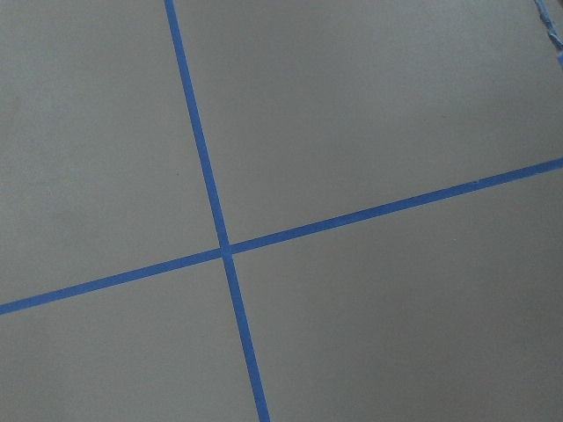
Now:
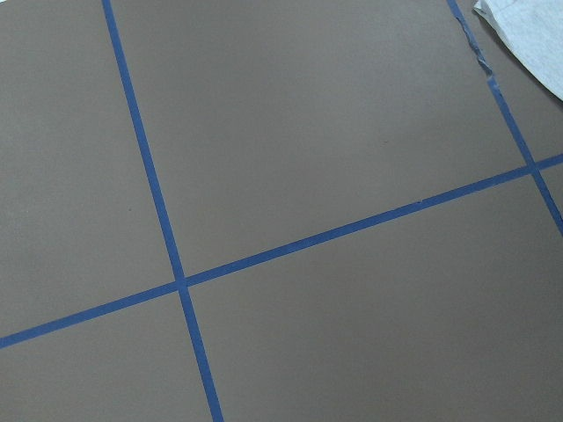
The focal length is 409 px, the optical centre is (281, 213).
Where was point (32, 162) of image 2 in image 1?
[83, 121]
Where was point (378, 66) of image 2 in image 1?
[440, 36]
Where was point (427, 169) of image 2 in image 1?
[486, 147]
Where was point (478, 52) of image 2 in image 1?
[549, 25]
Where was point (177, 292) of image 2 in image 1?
[221, 258]
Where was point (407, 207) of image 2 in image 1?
[463, 187]
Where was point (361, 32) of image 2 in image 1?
[423, 0]
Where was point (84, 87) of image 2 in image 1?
[136, 48]
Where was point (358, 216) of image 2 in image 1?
[410, 193]
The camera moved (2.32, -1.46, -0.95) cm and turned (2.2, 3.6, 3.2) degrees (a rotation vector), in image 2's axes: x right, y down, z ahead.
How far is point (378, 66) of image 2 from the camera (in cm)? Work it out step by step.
In image 1: (440, 36)
Lens distortion: small
With the camera's turn undone = (440, 36) rotated by (-2.2, -3.6, -3.2) degrees = (400, 50)
Disparity in x = 400 − 378 = 22 px
Pixels from centre = 400 − 281 = 119 px
Depth = (focal length × move right − pixels from centre × move ahead) / disparity = (409 × 2.32 − 119 × (-0.95)) / 22 = (948.88 − (-113.05)) / 22 = 1061.93 / 22 = 48.3 cm
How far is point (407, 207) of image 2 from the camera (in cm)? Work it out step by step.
In image 1: (463, 187)
Lens distortion: small
With the camera's turn undone = (463, 187) rotated by (-2.2, -3.6, -3.2) degrees = (431, 194)
Disparity in x = 431 − 407 = 24 px
Pixels from centre = 431 − 281 = 150 px
Depth = (focal length × move right − pixels from centre × move ahead) / disparity = (409 × 2.32 − 150 × (-0.95)) / 24 = (948.88 − (-142.5)) / 24 = 1091.38 / 24 = 45.5 cm
